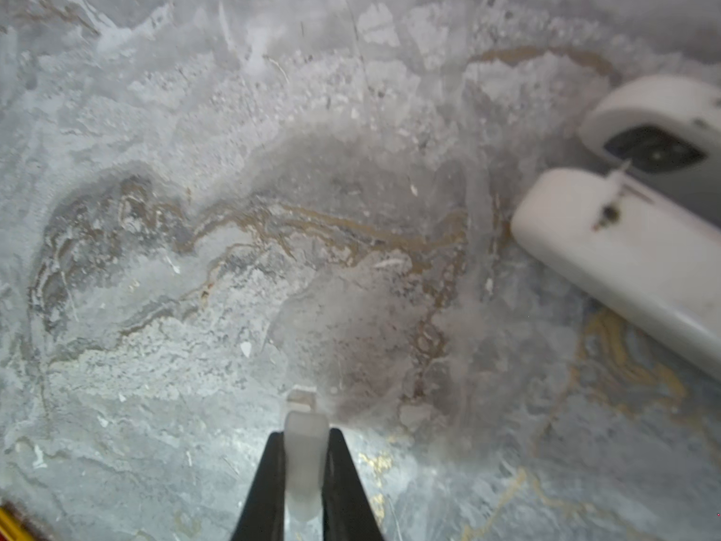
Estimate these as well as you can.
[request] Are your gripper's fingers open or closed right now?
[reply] Nearly closed, around something whitish
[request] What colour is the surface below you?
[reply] It is mostly grey, with brownish veins running through it.
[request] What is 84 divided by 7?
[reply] 12
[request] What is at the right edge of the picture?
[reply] Two white, rounded plastic-looking objects
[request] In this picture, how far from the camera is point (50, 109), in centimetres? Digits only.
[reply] 14.3
